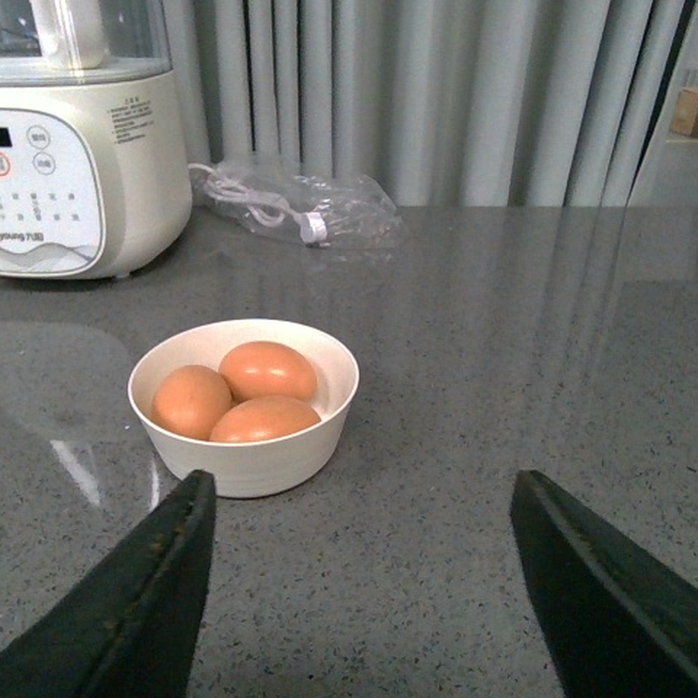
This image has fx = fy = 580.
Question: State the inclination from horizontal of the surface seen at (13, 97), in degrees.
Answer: 60°.

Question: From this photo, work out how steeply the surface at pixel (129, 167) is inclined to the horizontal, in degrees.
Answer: 88°.

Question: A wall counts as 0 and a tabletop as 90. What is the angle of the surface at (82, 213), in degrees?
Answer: 2°.

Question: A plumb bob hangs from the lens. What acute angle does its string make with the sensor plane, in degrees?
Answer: 30°.

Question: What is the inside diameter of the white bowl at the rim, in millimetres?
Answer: 109 millimetres.

